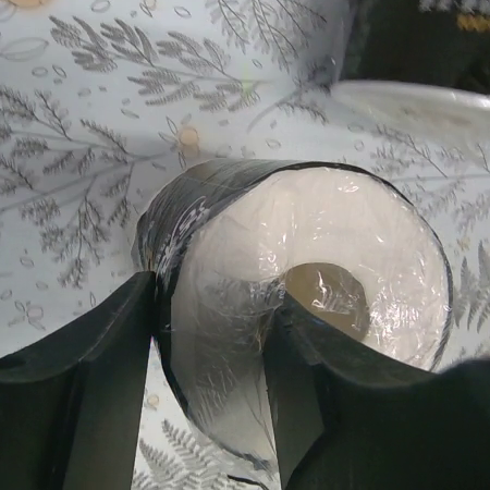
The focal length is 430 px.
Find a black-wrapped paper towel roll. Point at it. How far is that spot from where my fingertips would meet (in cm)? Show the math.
Where the fingertips would meet: pixel (205, 284), depth: about 14.9 cm
Black-wrapped paper towel roll: pixel (241, 231), depth: about 12.2 cm
Forward = object depth - fingertip depth = 12.2 - 14.9 = -2.7 cm
Right of the fingertips: about 1.0 cm
Down from the fingertips: about -1.8 cm
Total distance = sqrt(forward^2 + right^2 + down^2) = sqrt((-2.7)^2 + 1.0^2 + (-1.8)^2) = 3.4 cm
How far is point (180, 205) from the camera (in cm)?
15.7
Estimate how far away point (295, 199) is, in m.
0.12
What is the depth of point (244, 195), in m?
0.12
